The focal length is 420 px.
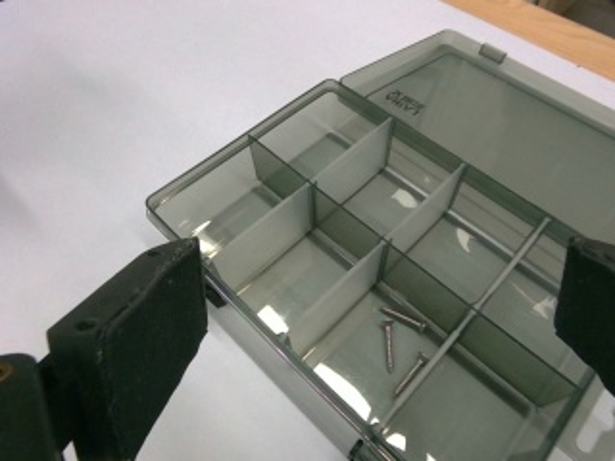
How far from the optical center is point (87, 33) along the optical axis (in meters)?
0.350

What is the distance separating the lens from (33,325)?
21.6 centimetres

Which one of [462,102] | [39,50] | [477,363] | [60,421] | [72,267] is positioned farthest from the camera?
[39,50]

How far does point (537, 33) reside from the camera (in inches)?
13.78

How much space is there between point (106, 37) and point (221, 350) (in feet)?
0.924

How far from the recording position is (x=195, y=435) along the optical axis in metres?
0.184

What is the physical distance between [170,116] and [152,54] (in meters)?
0.073

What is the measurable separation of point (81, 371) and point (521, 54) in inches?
13.97

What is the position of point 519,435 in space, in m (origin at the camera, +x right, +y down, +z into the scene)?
(0.092, 0.089, 0.172)

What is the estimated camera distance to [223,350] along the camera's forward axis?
203mm

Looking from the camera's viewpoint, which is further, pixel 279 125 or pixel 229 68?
pixel 229 68

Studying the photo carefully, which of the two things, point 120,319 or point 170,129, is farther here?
point 170,129

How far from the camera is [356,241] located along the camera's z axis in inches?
8.12

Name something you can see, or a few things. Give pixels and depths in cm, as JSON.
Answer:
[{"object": "cells", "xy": [381, 289], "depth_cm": 21.2}]

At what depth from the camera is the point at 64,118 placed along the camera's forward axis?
0.297 metres

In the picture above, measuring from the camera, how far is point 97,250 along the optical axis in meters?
0.238

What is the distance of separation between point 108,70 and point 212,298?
22.1 centimetres

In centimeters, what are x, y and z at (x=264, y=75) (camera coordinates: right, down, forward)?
(-3.1, -11.5, 31.3)
